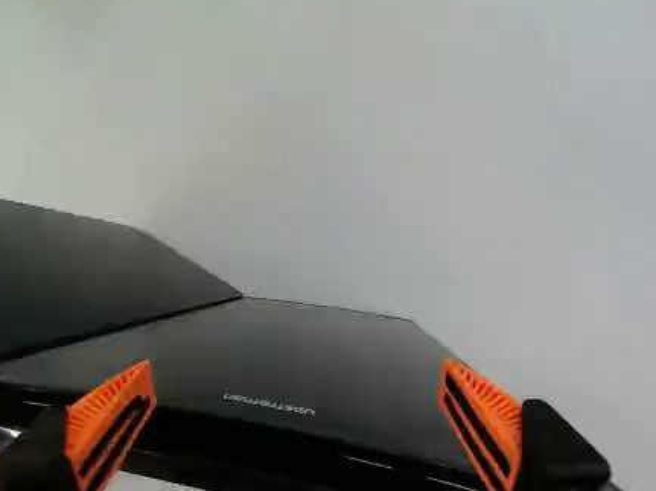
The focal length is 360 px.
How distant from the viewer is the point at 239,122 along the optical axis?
1.05 meters

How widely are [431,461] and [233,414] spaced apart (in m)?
0.13

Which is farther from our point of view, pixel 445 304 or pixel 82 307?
pixel 445 304

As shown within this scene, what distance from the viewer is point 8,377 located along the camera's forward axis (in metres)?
0.23

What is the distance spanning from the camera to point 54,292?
1.385 ft

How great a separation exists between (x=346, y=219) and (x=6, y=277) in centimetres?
75.8

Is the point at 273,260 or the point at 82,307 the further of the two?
the point at 273,260

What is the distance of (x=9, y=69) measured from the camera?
3.653 feet

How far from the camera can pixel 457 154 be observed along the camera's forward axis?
3.312 feet

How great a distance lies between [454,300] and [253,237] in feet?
1.86

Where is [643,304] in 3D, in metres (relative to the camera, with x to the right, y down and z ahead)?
(0.775, 0.151, 0.955)

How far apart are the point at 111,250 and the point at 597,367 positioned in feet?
3.87

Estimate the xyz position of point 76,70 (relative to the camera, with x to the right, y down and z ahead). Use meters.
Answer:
(-0.759, -0.528, 1.097)

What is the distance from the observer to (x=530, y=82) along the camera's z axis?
1011mm

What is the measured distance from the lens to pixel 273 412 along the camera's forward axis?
0.797 ft

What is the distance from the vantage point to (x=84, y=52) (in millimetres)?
1100

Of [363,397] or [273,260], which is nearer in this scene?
[363,397]
